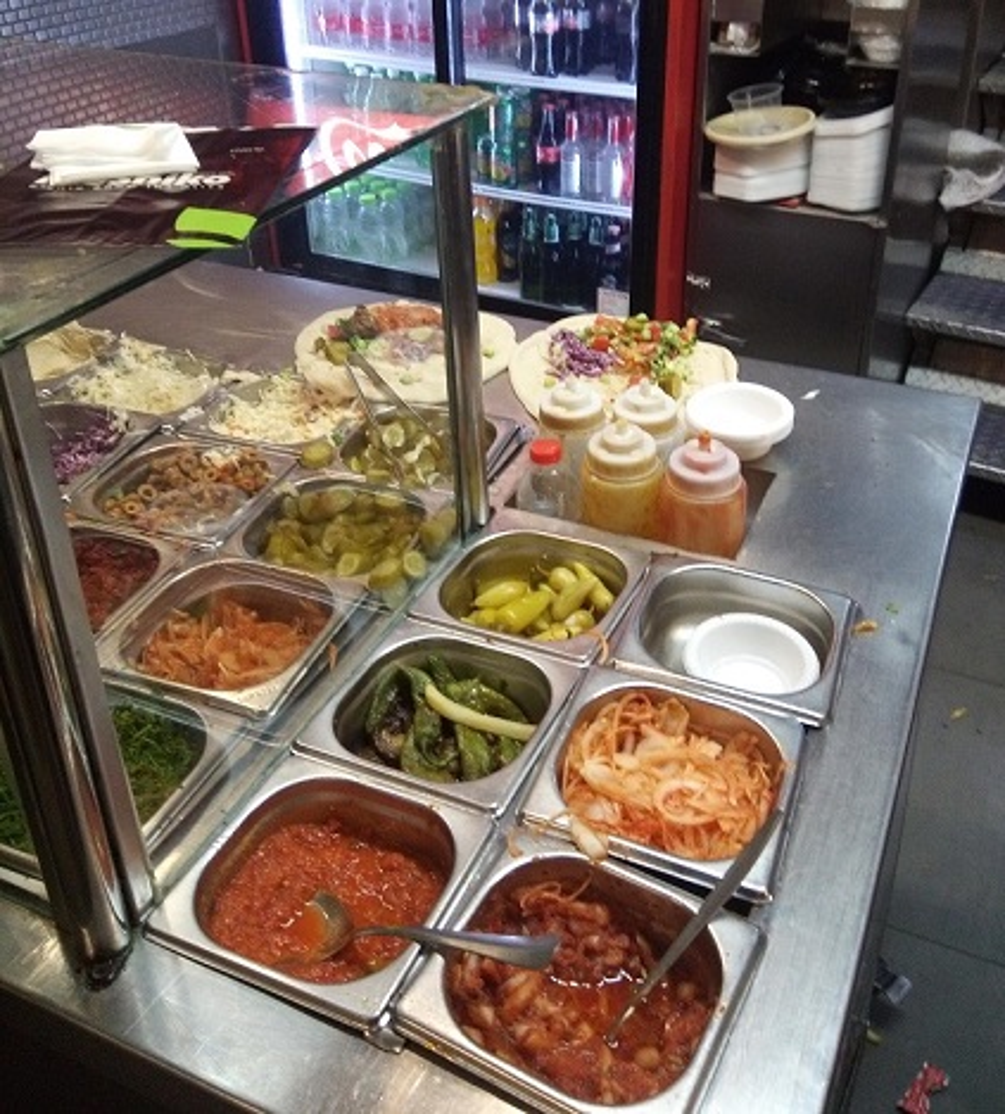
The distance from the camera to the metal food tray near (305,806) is 1.21 m.
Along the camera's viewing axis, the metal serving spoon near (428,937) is 1.08 m out.
